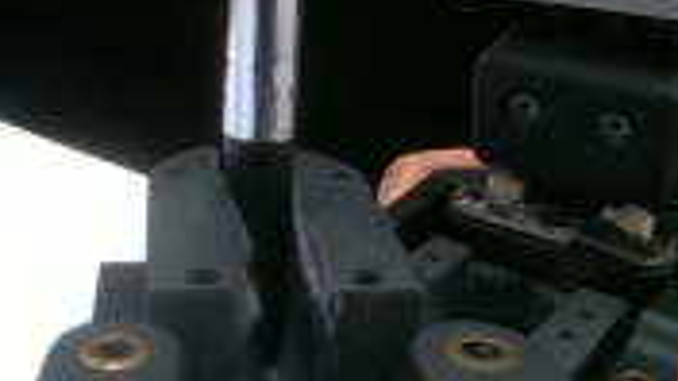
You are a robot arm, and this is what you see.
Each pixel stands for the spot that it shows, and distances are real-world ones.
Could you work out the distance between the spot at pixel x=518, y=101 and the spot at pixel x=437, y=82?
Answer:
96.5 cm
Could you work out the distance between the spot at pixel x=610, y=367 and the spot at pixel x=514, y=302?
Answer:
2.5 cm
Could you work out the distance between the spot at pixel x=209, y=13 and the spot at pixel x=591, y=202?
Answer:
102.9 cm
Which is further into the scene, the spot at pixel x=209, y=13 or the spot at pixel x=229, y=279?
Answer:
the spot at pixel x=209, y=13
